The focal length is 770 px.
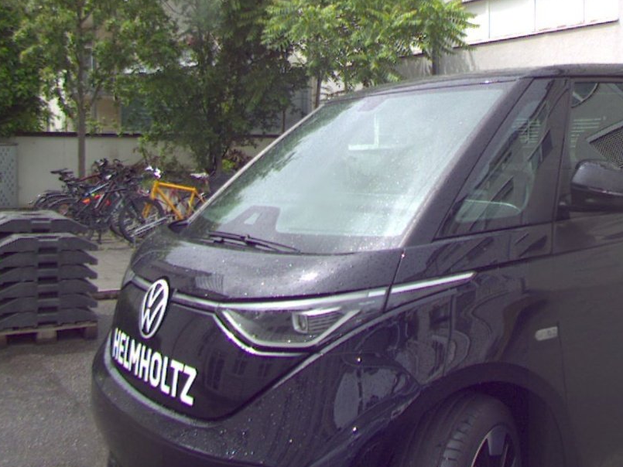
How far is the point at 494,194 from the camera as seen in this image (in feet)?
10.1

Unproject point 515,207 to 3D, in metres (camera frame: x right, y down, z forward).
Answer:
(0.72, -0.09, 2.68)

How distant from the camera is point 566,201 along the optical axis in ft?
8.99

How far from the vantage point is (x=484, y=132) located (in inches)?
108

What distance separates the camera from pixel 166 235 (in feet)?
11.8

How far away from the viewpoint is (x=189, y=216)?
12.5 feet

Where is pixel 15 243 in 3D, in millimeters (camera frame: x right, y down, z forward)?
(-2298, 59, 6083)

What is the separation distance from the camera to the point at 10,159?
17.5 m

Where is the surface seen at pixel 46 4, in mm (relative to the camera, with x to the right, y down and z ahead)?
(-4629, -3860, 13208)

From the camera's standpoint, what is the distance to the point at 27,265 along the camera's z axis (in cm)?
609

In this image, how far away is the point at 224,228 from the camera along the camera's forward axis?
3228 mm

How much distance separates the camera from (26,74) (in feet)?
58.4
